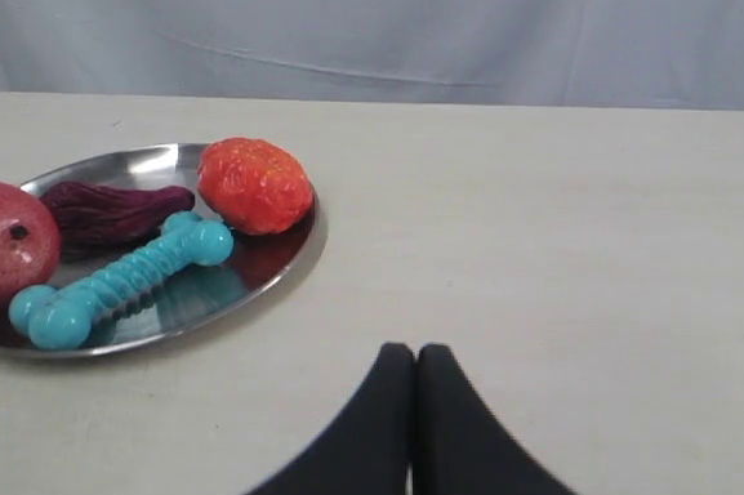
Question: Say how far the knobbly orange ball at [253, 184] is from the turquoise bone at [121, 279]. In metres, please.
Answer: Roughly 0.110 m in a straight line.

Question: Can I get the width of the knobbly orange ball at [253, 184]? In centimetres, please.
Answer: Around 8.4 cm across.

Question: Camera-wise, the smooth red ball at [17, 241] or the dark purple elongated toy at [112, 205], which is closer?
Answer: The smooth red ball is nearer the lens.

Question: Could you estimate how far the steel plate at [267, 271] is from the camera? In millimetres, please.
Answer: Somewhere near 438 mm.

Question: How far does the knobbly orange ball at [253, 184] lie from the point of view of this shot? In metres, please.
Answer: Around 0.463 m.

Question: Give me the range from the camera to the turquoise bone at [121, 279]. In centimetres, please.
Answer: 40.7 cm or so.

